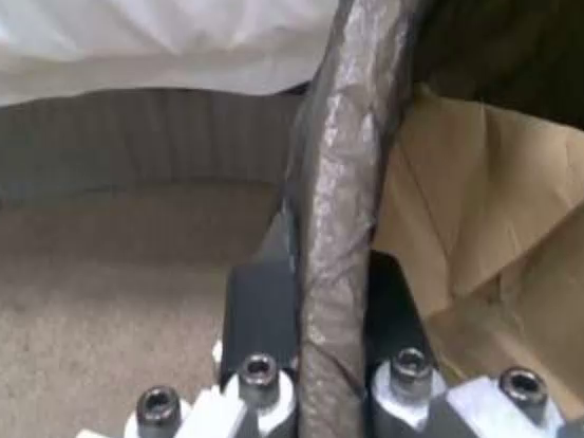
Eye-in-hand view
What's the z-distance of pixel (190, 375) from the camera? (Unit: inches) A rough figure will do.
Roughly 23 in from the viewpoint.
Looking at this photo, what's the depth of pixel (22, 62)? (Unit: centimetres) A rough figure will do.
The depth is 50 cm.
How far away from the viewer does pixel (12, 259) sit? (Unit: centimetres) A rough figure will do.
Estimated at 71 cm.
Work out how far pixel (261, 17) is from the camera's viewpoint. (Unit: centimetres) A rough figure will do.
Estimated at 45 cm.
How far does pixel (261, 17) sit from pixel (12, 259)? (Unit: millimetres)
About 488 mm, straight-line.
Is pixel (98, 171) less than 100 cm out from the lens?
Yes
